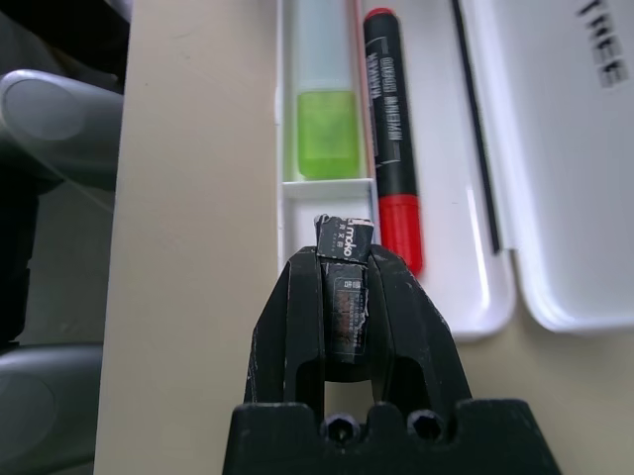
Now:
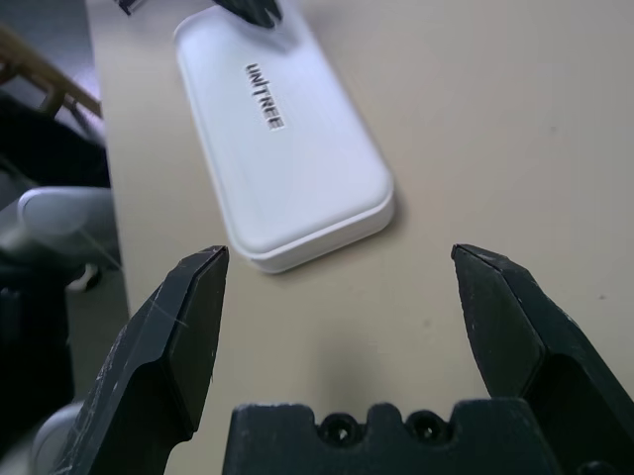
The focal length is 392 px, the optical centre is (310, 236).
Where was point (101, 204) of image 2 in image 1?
[106, 111]
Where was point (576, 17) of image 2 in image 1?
out of view
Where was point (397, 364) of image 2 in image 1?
out of view
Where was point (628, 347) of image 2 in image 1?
out of view
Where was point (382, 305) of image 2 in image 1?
hidden
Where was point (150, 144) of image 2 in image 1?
[188, 90]
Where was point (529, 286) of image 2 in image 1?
on the gripper
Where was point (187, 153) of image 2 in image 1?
[237, 123]
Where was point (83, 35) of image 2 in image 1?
out of view
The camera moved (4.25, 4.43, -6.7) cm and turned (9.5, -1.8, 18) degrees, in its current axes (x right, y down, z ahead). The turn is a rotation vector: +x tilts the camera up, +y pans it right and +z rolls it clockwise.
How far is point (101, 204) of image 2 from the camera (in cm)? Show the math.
Match in image 1: (106, 111)
Lens distortion: small
Corrected for the turn = (106, 111) rotated by (-9.5, 1.8, -18) degrees = (109, 243)
Shift in y = 243 - 204 = 39 px
Pixels from centre = 243 - 236 = 7 px
Depth = (focal length · move down - pixels from centre · move ahead) / shift = (392 · 4.43 - 7 · (-6.7)) / 39 = (1736.56 - (-46.9)) / 39 = 1783.46 / 39 = 45.7 cm
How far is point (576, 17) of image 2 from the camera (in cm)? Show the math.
Match in image 1: out of view, so can't triangulate
Depth ≈ 24.3 cm
